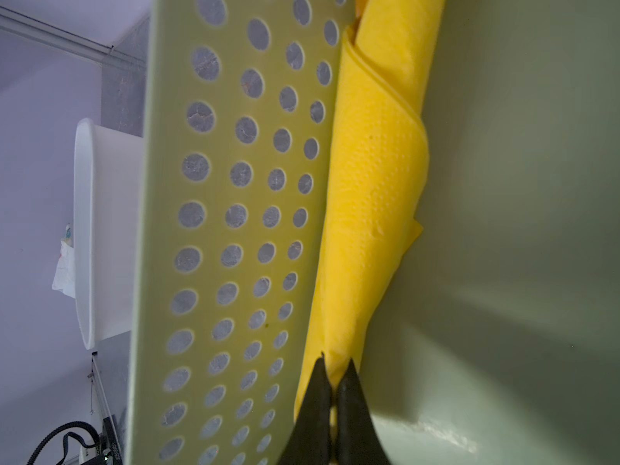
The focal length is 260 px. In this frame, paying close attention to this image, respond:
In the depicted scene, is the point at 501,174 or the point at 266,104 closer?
the point at 501,174

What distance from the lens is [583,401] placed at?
68 millimetres

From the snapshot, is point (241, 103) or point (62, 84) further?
point (62, 84)

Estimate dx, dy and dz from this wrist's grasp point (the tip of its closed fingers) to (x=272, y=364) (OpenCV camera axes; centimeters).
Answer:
(-2.5, 1.6, 4.4)

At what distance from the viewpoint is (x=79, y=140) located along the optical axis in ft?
1.235

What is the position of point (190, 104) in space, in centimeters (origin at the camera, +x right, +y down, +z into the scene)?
(-3.7, -3.8, 8.5)

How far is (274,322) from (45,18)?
2.503 ft

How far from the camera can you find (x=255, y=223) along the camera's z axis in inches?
4.33

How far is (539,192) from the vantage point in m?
0.070

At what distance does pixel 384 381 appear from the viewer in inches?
4.51

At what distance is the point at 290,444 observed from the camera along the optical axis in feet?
0.205

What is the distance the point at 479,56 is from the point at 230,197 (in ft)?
0.314

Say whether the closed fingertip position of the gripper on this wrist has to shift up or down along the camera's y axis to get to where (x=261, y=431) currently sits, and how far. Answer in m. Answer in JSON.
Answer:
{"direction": "down", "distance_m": 0.053}

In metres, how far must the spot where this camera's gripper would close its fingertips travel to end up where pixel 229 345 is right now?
0.047

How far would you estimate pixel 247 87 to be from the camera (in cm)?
9.3

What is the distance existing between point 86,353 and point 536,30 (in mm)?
1044

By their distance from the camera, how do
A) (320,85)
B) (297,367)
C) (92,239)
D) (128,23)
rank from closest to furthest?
1. (320,85)
2. (297,367)
3. (92,239)
4. (128,23)

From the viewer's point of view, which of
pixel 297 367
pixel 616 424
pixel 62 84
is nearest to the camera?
pixel 616 424

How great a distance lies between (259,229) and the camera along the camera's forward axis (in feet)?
0.366

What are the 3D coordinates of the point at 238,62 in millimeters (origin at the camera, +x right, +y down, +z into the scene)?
(-24, -54, 89)

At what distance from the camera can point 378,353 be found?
11.6 centimetres

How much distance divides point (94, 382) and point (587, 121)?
3.419 ft

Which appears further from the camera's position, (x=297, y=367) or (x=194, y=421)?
(x=297, y=367)

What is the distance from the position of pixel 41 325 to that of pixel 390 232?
93.4 centimetres

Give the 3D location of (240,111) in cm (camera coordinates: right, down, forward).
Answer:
(-2.4, -4.1, 9.4)

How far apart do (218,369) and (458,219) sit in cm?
11.3

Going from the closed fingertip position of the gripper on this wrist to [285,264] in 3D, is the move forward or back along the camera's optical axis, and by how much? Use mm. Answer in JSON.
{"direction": "forward", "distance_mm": 31}
